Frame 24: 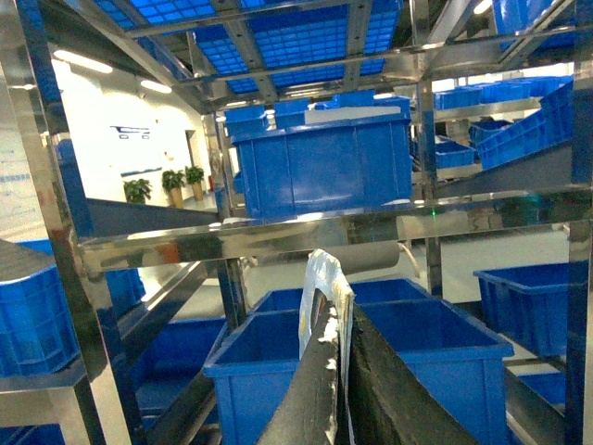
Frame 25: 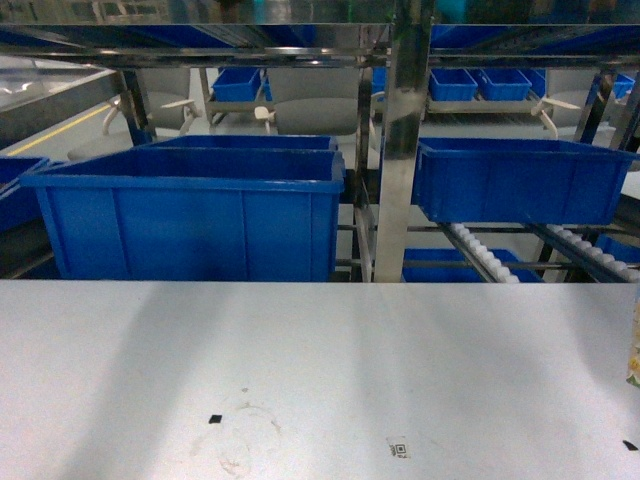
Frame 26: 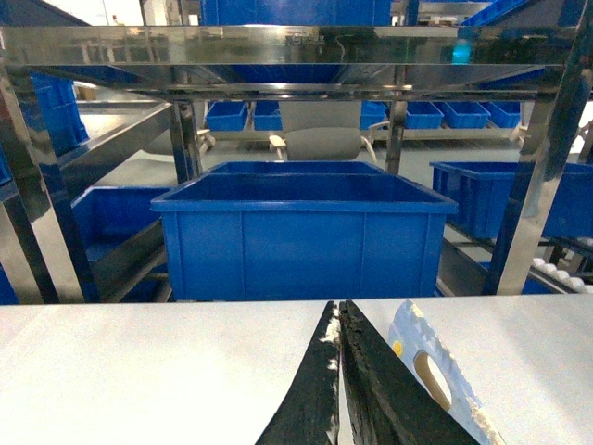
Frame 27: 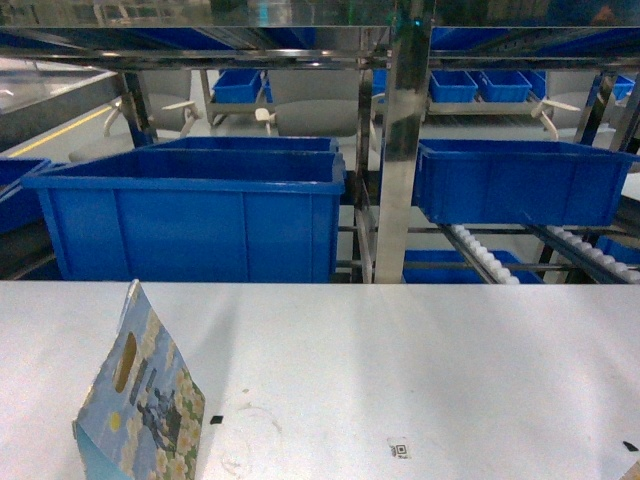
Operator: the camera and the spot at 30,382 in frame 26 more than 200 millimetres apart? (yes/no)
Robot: yes
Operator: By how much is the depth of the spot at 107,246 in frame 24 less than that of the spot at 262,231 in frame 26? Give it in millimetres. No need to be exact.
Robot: 123 millimetres
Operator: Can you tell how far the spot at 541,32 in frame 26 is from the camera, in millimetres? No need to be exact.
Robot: 389 millimetres
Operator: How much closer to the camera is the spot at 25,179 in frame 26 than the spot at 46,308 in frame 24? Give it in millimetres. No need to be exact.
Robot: 118 millimetres
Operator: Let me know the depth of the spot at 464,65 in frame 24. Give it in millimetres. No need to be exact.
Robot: 1036 millimetres
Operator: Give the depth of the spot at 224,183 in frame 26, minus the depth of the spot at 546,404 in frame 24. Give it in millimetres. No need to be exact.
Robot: 302 millimetres
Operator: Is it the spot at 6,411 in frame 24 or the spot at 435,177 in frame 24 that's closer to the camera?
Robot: the spot at 6,411 in frame 24
